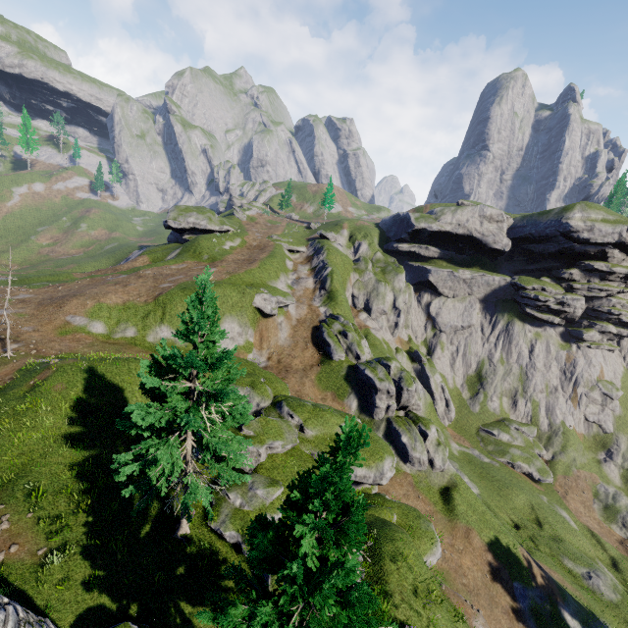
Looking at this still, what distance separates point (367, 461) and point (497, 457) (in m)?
41.0

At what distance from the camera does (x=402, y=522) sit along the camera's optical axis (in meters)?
19.7

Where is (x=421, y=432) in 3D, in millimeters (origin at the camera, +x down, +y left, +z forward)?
(12368, -11239, 32844)

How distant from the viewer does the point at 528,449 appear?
172 ft

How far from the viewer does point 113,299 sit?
36.0 meters

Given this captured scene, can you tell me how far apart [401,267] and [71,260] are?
73.4m

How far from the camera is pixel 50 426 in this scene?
18312 millimetres

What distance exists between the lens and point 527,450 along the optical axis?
5225cm

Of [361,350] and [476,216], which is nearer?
[361,350]

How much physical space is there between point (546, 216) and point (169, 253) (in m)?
71.6

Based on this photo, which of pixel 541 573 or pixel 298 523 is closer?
pixel 298 523

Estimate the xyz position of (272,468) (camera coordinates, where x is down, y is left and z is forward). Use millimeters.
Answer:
(9290, 2507, 18875)

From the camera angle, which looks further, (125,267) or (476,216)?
(476,216)

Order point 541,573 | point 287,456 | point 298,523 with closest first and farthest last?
point 298,523 → point 287,456 → point 541,573

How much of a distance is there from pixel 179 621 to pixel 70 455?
34.0ft

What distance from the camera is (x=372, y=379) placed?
34688 mm

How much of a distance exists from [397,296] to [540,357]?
3057 centimetres

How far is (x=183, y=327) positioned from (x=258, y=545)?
8.25m

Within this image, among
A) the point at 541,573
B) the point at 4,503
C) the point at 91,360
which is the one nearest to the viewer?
the point at 4,503

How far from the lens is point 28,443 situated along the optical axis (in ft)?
56.7

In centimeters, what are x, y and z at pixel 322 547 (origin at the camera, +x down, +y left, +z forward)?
(508, -18, 684)

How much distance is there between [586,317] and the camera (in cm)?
6312

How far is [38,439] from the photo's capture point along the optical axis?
1756cm
